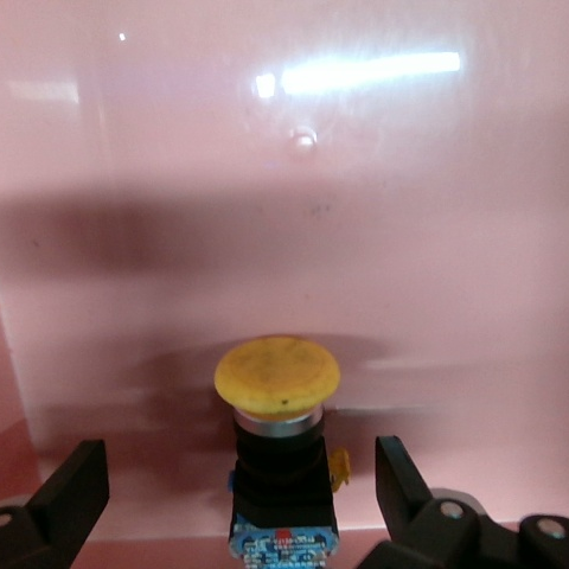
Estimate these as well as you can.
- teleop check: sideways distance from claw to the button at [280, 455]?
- Right 0.5 inches
